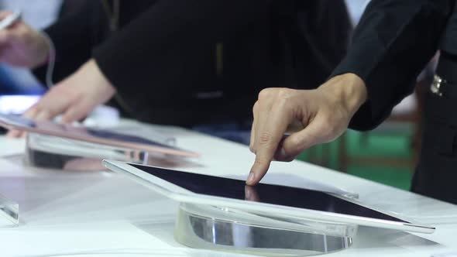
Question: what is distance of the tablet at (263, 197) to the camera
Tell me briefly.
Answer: 90.5 centimetres.

